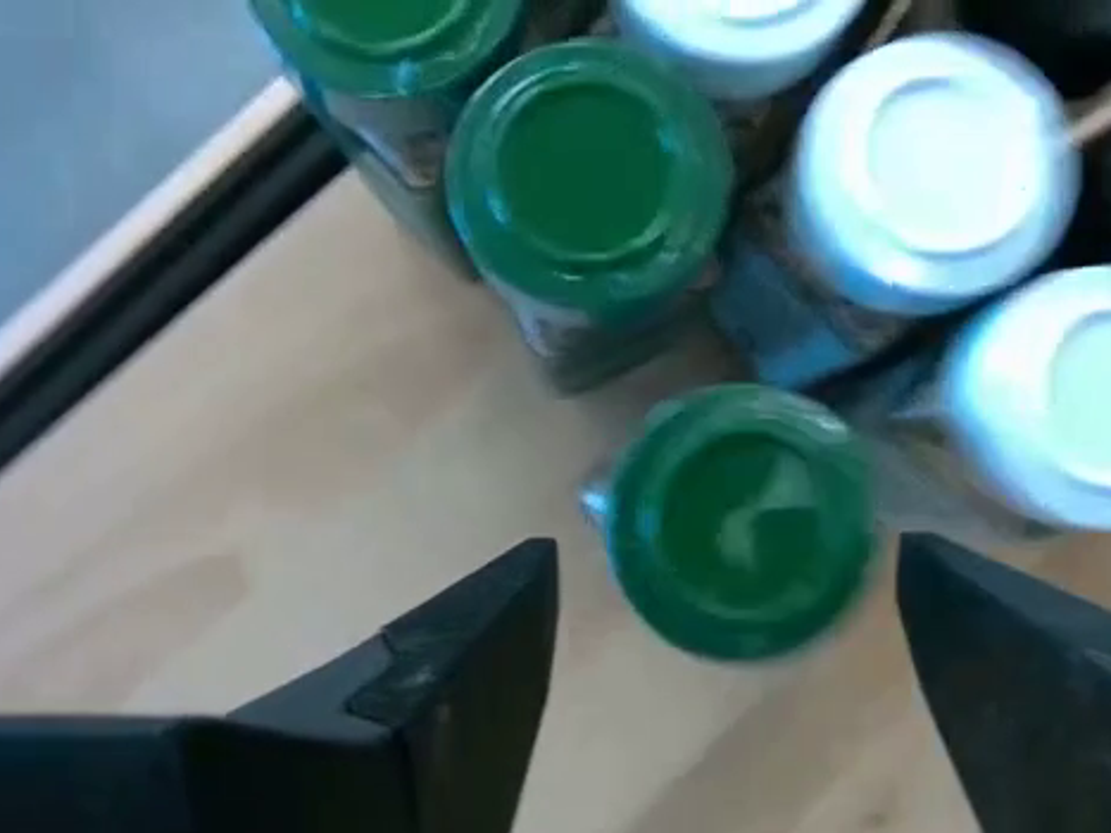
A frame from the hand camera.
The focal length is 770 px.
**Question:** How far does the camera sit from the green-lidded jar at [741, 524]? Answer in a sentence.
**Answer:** Looking through the camera, the green-lidded jar at [741, 524] is about 11.9 cm away.

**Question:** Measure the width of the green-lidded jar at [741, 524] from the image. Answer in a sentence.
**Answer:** The real width of the green-lidded jar at [741, 524] is roughly 4.2 cm.

